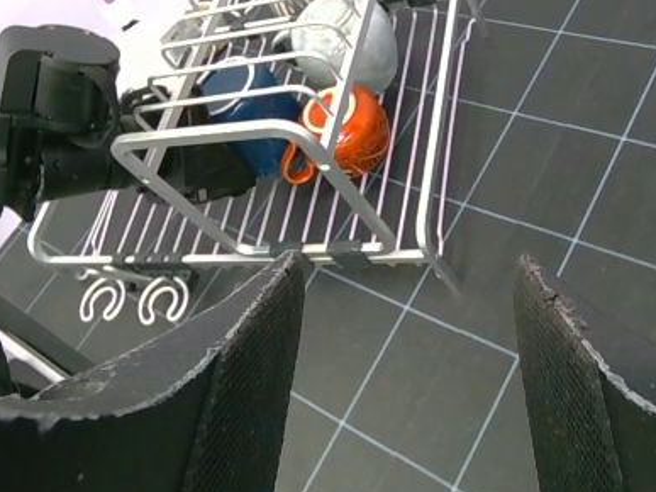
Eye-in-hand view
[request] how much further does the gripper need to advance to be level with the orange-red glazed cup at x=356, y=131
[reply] About 0.326 m, forward only.
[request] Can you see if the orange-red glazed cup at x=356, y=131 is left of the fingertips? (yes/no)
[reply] Yes.
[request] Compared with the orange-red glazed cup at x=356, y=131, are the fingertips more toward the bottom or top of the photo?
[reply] The fingertips are nearer the bottom of the photo than the orange-red glazed cup at x=356, y=131.
